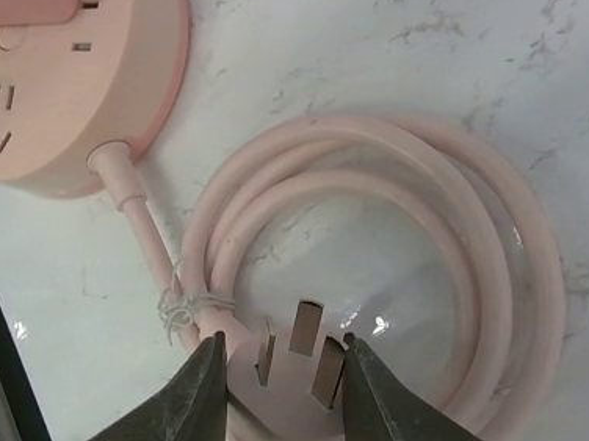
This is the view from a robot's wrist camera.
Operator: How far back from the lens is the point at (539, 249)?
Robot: About 146 millimeters
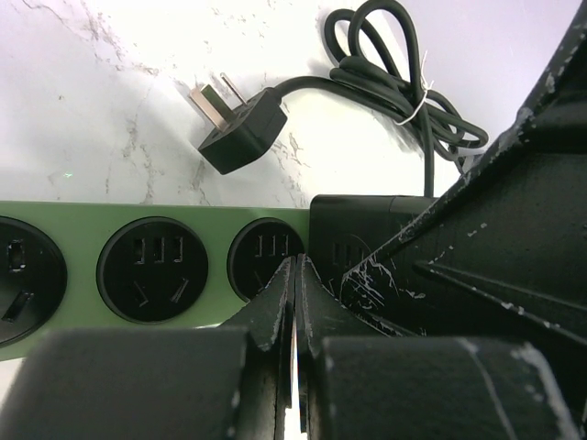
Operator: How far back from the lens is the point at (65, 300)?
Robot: About 109 millimeters
